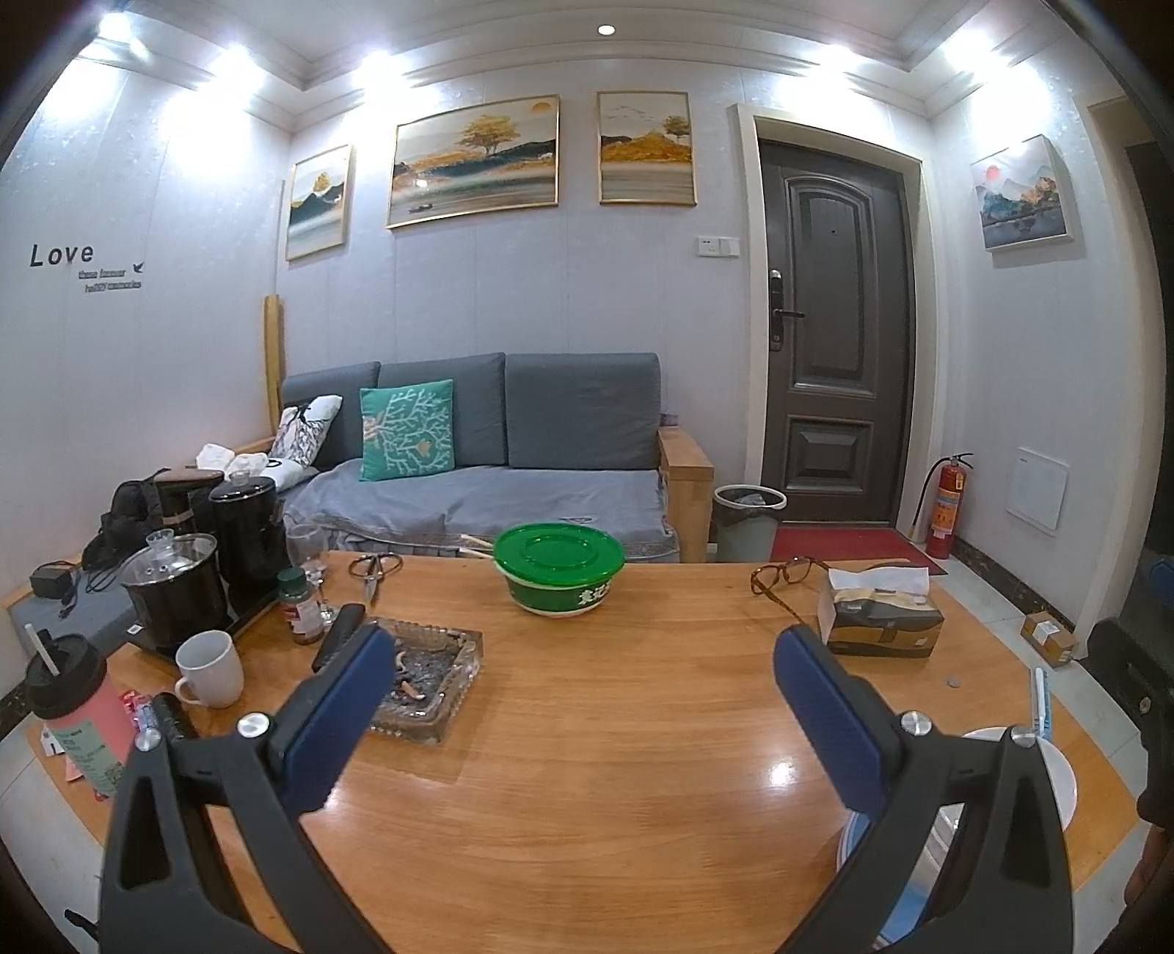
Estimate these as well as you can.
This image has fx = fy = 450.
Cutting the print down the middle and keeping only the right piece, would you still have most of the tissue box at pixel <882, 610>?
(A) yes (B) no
(A)
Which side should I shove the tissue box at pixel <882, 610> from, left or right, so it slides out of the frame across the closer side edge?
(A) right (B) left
(B)
